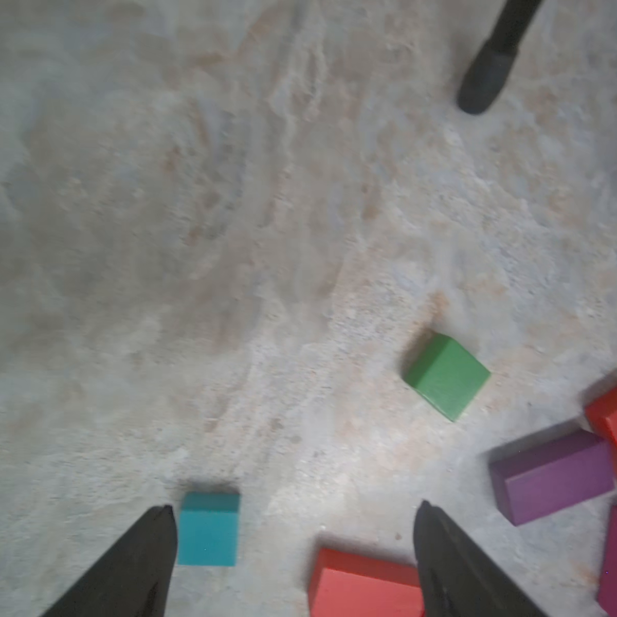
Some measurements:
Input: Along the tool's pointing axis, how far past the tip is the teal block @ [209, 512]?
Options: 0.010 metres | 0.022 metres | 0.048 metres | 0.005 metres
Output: 0.048 metres
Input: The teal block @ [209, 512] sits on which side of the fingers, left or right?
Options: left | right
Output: left
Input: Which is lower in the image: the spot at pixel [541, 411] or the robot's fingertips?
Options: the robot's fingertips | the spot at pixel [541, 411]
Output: the robot's fingertips
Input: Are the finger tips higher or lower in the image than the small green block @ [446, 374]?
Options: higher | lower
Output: lower
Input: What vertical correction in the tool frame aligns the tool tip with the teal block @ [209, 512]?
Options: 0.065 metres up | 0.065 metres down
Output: 0.065 metres down
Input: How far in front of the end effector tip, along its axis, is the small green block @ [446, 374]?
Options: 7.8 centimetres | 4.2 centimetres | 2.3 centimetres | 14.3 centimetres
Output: 7.8 centimetres
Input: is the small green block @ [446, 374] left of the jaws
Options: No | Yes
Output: No
